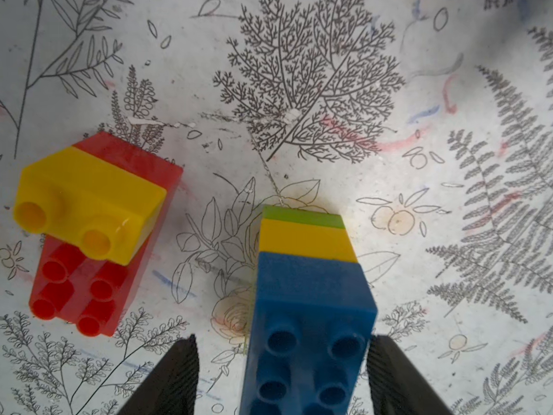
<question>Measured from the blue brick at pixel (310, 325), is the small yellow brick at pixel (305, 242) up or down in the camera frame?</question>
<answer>Up</answer>
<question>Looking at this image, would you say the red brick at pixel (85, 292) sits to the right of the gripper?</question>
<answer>No</answer>
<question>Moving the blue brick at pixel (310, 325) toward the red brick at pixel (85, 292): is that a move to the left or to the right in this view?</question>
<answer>Left</answer>
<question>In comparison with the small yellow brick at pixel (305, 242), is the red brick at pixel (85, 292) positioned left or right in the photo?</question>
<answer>Left</answer>
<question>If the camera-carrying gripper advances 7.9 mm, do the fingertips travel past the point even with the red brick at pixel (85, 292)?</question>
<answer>No</answer>
